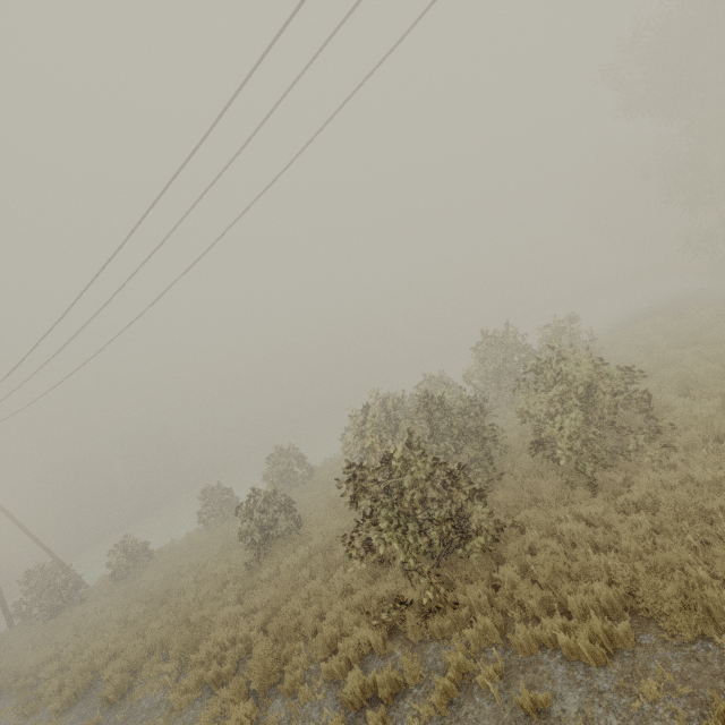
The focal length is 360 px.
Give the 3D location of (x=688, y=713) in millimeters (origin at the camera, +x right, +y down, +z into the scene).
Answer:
(3311, 3565, 3686)

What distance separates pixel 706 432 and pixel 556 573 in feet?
15.4

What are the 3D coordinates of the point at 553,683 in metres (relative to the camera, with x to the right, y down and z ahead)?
(2.40, 4.04, 4.56)

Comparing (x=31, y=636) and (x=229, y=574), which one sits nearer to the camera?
(x=229, y=574)

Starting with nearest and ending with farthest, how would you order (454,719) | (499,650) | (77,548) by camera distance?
1. (454,719)
2. (499,650)
3. (77,548)

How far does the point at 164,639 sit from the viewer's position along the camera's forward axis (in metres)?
10.3

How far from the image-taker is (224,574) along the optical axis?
1331 cm

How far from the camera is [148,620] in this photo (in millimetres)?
12641

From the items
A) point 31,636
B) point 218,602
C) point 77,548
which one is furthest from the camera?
point 77,548

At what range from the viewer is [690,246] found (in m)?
23.6

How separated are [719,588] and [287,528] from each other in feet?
39.0

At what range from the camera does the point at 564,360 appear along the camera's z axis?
851 centimetres

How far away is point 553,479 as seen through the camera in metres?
8.69

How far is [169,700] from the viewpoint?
7965 millimetres

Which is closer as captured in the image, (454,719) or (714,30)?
(454,719)

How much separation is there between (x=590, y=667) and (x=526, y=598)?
1.38m

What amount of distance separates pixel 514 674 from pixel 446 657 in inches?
37.0

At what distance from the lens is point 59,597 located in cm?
1888

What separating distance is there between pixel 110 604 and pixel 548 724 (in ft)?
64.0

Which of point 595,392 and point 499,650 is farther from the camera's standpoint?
point 595,392

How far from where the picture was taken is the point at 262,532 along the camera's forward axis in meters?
12.8
